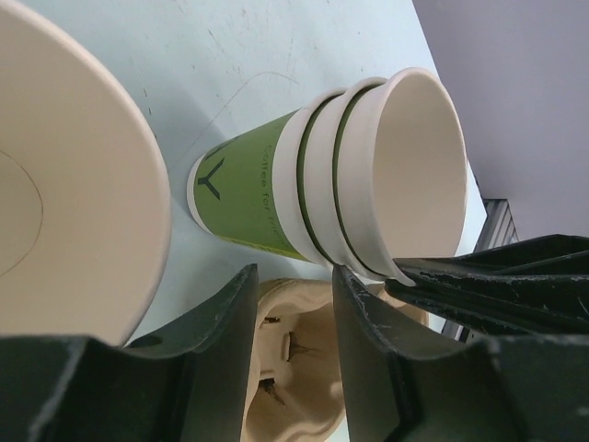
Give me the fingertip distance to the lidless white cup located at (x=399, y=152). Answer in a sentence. The distance separating the lidless white cup located at (x=399, y=152) from the fingertips is 8.6cm.
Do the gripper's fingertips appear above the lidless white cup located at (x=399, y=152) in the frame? No.
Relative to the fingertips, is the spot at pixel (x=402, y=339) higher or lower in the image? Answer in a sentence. The spot at pixel (x=402, y=339) is lower in the image.
